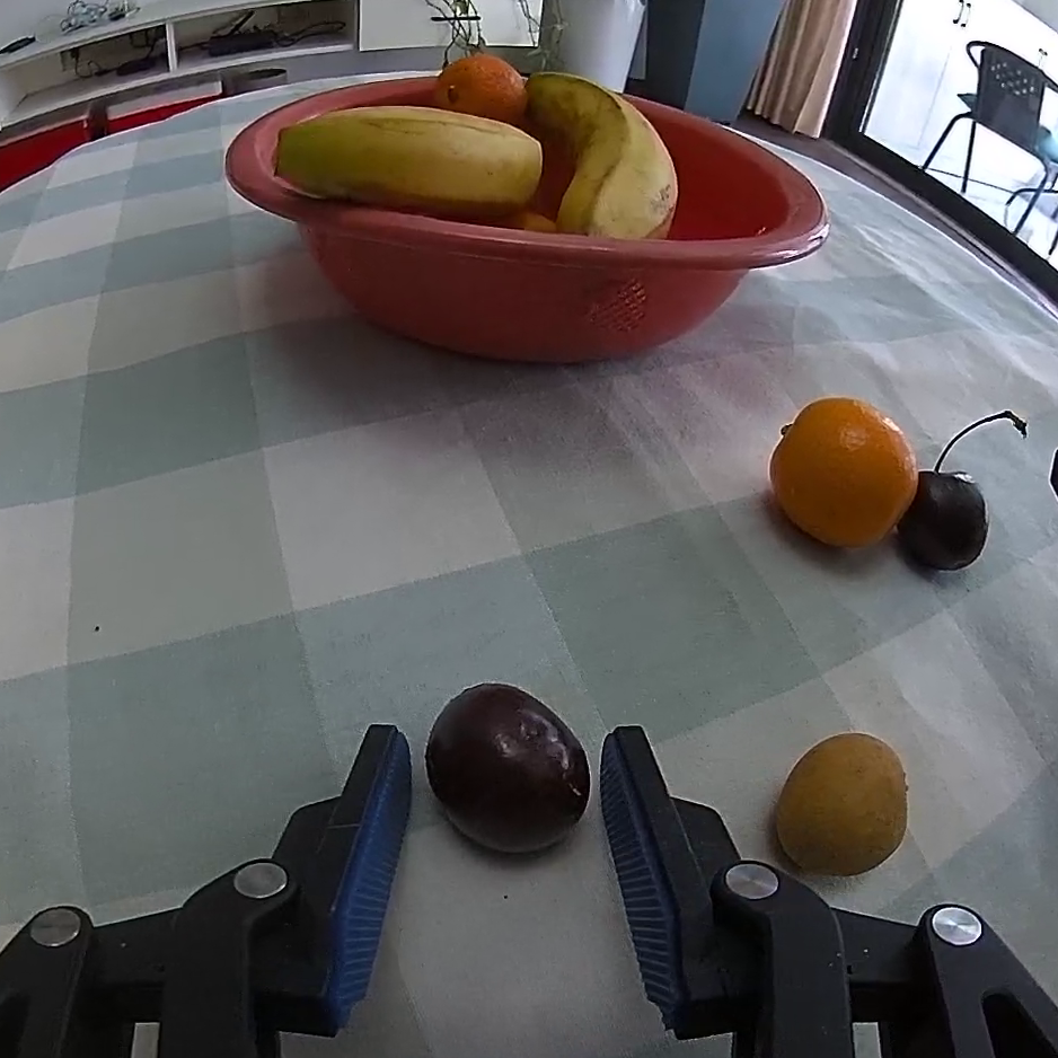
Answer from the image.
Query: Would a robot that picked up the red bowl at column 526, row 296 and carried it to the dark plum need to move it farther from the camera or closer to the camera?
Result: Closer.
Query: In this photo, would you say the dark plum is down or up from the red bowl at column 526, row 296?
Result: Down.
Query: With an aperture of 4 cm, is the gripper too narrow for the dark plum? True or false?
Result: False.
